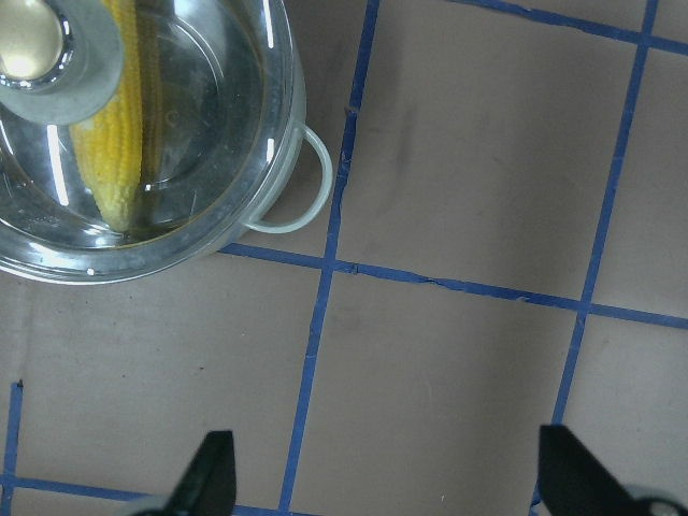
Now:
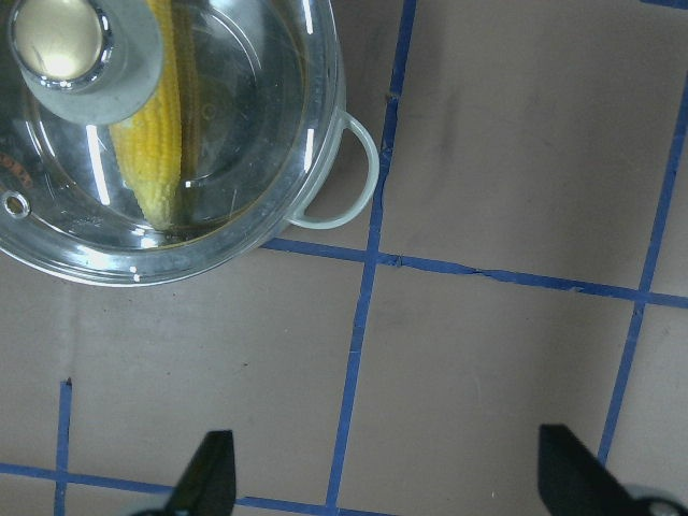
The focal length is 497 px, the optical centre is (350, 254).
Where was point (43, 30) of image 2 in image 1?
[5, 31]
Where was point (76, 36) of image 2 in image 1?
[37, 38]
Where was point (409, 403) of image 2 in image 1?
[362, 408]
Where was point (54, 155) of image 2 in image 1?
[12, 153]
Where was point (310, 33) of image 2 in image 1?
[270, 47]
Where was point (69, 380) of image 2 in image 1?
[20, 381]
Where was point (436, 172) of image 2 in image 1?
[392, 184]
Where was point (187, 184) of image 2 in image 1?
[147, 187]
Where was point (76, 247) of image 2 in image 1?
[31, 245]
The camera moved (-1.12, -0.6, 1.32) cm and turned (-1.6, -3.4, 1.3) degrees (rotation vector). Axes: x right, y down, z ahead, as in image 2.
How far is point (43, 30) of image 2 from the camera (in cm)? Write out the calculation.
Same point in image 1: (5, 31)
Lens distortion: small
With the camera's turn undone = (5, 31) rotated by (1.6, 3.4, -1.3) degrees = (38, 31)
Parallax in x = 38 − 43 = -5 px, too small to triangulate
Estimated depth ≈ 20.7 cm
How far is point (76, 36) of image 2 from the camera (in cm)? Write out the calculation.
Same point in image 1: (37, 38)
Lens distortion: small
With the camera's turn undone = (37, 38) rotated by (1.6, 3.4, -1.3) degrees = (68, 36)
Parallax in x = 68 − 76 = -8 px, too small to triangulate
Estimated depth ≈ 20.7 cm
